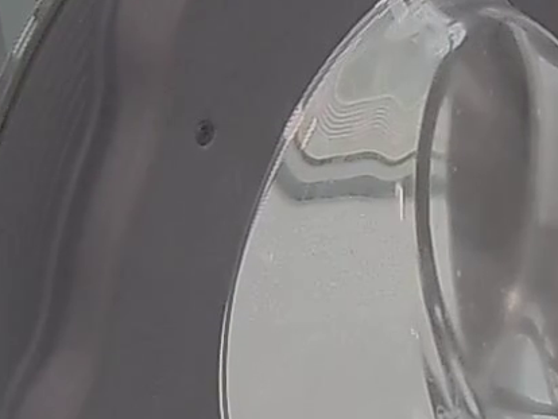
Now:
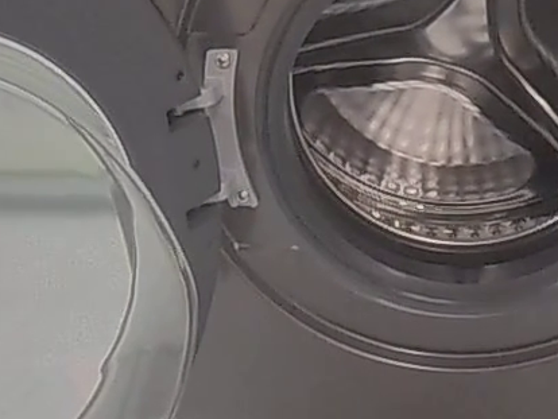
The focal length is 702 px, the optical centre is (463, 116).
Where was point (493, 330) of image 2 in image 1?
out of view
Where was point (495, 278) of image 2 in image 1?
out of view
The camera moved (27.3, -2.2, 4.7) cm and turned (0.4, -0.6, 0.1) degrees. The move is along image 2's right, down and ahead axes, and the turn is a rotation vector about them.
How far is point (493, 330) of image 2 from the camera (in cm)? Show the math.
In image 1: out of view, so can't triangulate
Depth ~ 59.4 cm
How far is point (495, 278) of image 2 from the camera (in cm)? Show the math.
In image 1: out of view, so can't triangulate
Depth ~ 59.1 cm
